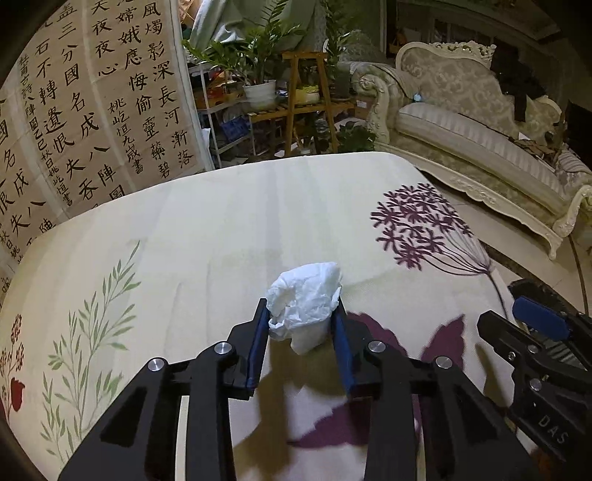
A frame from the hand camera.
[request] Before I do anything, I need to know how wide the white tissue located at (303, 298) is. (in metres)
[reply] 0.031 m
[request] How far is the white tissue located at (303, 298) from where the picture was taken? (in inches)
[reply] 3.9 in
